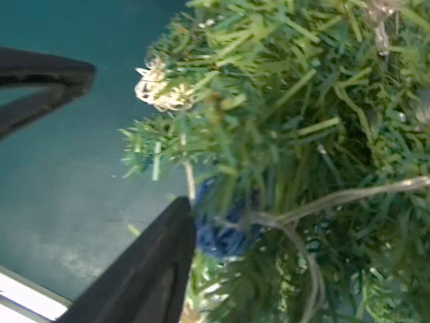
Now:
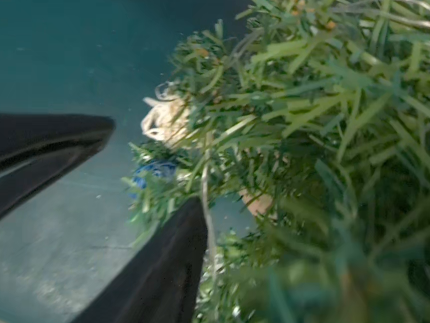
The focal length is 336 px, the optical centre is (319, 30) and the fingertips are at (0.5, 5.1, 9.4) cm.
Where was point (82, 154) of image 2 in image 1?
[66, 93]
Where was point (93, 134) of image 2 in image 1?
[73, 74]
